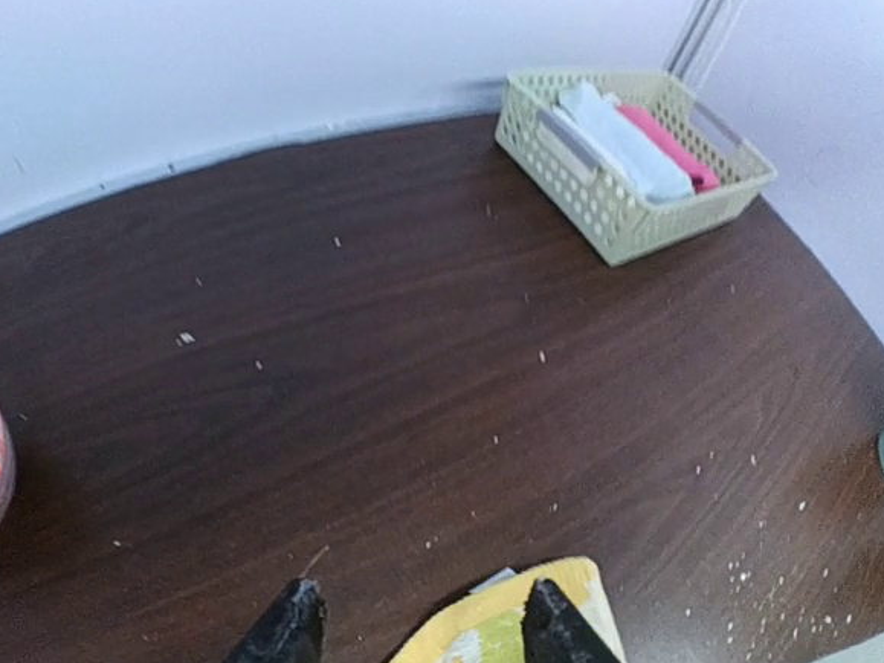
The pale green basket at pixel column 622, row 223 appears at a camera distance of 16 inches.
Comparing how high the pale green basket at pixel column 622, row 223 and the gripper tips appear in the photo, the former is higher.
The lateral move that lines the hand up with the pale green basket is 7 inches to the right.
